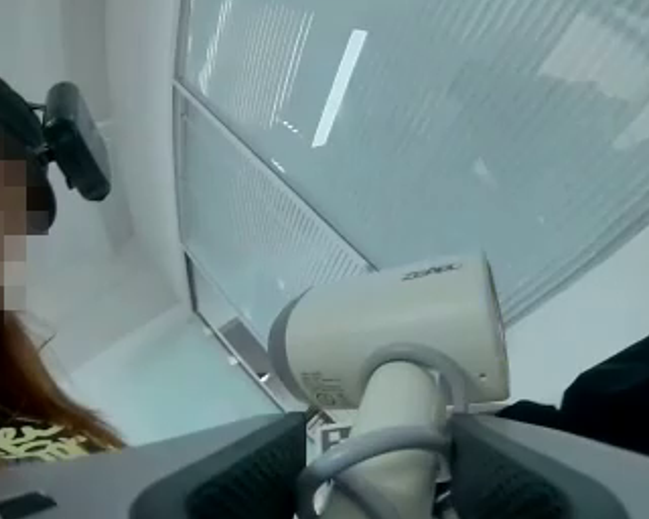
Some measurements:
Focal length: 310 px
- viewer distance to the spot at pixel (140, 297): 245.1 cm
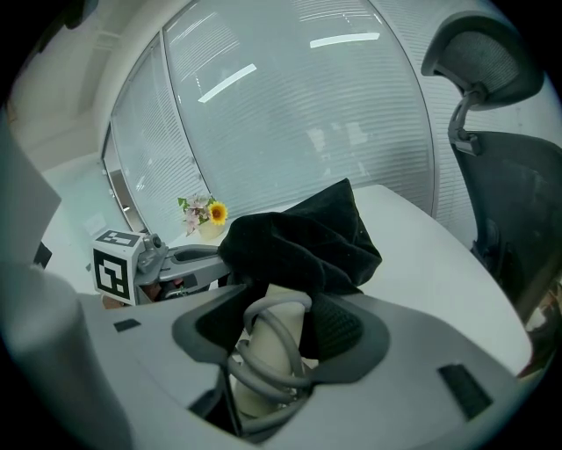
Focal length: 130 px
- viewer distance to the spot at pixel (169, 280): 12.3 cm
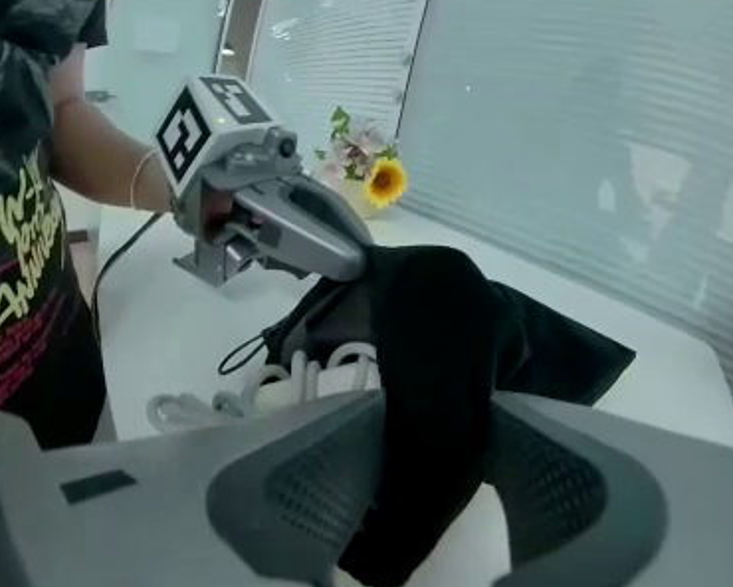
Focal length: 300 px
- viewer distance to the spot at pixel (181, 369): 22.1 cm
